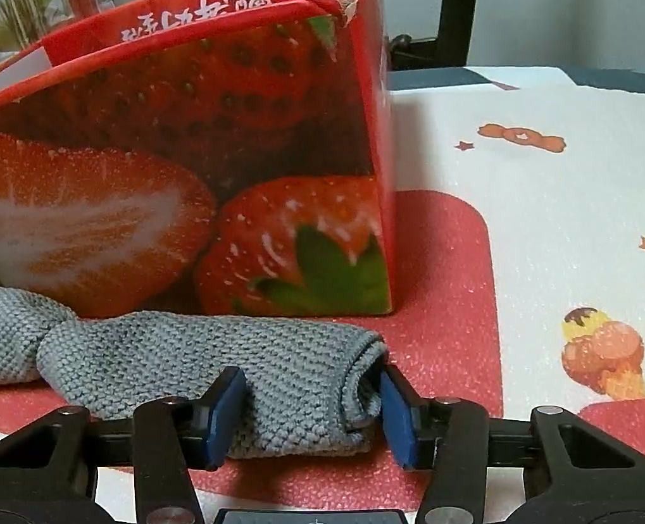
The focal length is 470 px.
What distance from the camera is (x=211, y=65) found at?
131 mm

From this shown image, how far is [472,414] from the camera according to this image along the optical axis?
97mm

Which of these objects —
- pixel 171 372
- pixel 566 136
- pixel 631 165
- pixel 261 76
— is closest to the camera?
pixel 261 76

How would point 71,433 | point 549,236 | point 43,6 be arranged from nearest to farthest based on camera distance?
point 71,433 → point 549,236 → point 43,6

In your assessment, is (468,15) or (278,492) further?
(468,15)

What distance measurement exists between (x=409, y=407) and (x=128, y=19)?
0.366 m

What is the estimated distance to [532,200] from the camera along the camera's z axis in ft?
0.771

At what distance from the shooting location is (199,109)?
5.58 inches

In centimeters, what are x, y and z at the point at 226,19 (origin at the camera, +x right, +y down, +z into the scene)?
(-2.7, -7.0, 12.2)

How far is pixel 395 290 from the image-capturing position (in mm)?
207

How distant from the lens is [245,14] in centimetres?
12.0

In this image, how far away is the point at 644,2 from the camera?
0.463 metres

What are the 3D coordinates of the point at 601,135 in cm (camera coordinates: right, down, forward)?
(18.9, -8.6, 27.3)

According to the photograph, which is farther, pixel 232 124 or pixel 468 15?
pixel 468 15

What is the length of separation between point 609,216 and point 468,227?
0.078 metres

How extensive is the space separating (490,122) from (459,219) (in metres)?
0.118

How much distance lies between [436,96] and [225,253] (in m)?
0.257

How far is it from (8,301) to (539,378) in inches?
9.38

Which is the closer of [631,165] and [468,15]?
[631,165]

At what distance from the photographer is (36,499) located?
2.24 inches

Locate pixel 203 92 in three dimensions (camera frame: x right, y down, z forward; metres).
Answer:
(-0.037, -0.053, 0.137)

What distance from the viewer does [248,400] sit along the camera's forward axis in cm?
13.7

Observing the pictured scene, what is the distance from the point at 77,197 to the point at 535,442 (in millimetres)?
179
